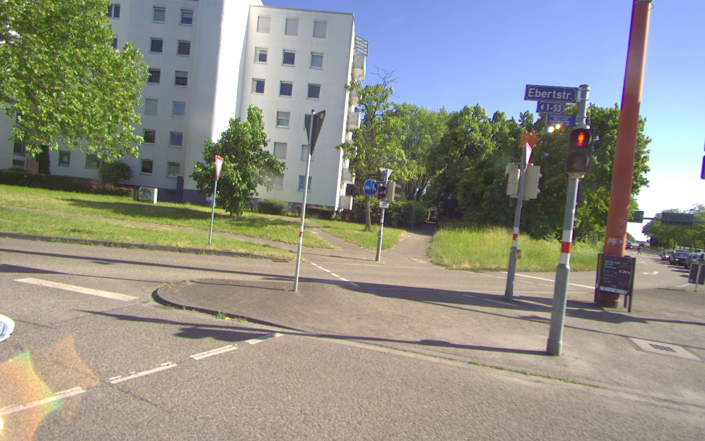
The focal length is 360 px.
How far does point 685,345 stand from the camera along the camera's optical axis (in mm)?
6109

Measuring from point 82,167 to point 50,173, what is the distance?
347cm

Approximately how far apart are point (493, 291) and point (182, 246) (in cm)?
917

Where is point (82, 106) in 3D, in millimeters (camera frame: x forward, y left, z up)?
(15757, 11821, 5169)

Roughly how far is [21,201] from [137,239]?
1463 centimetres

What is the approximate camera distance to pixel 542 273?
671 inches

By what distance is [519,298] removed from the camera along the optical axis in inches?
353

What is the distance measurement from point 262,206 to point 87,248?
19.6 meters

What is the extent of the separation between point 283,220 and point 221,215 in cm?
377

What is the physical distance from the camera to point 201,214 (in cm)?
2193

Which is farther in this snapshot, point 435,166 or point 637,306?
point 435,166

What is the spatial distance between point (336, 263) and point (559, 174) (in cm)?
2430

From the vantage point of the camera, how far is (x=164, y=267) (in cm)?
800

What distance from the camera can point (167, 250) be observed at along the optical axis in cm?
1077

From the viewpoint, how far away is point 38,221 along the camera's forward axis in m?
12.9

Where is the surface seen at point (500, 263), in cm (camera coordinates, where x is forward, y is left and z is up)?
(1690, -683, -149)

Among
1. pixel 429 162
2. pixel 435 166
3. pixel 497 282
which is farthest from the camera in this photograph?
pixel 429 162

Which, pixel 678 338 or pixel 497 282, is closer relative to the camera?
pixel 678 338

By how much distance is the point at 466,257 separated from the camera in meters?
17.0

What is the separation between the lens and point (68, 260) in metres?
7.59

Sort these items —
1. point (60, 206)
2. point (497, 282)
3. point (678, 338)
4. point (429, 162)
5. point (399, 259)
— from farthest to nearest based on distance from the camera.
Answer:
1. point (429, 162)
2. point (60, 206)
3. point (399, 259)
4. point (497, 282)
5. point (678, 338)

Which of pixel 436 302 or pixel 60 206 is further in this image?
pixel 60 206

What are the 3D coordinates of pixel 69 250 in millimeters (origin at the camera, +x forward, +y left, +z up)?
(8878, 6959, -475)
